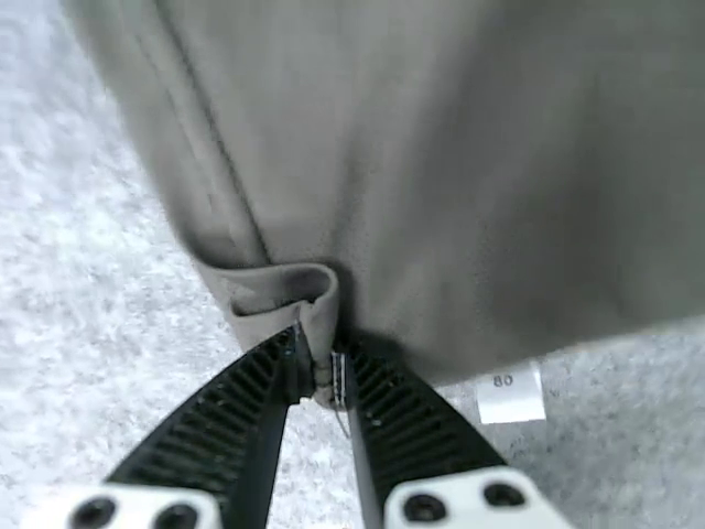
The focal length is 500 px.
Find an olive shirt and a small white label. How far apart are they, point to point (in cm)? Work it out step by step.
Olive shirt: at (441, 165), depth ≈ 12.0 cm
Small white label: at (509, 392), depth ≈ 16.2 cm
Gap in the image plane ≈ 7.2 cm
Depth gap = 16.2 - 12.0 = 4.2 cm
Total distance = sqrt(gap in the image plane^2 + depth gap^2) = sqrt(7.2^2 + 4.2^2) = 8.3 cm
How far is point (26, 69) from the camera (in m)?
0.115
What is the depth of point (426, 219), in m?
0.124
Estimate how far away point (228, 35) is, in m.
0.110
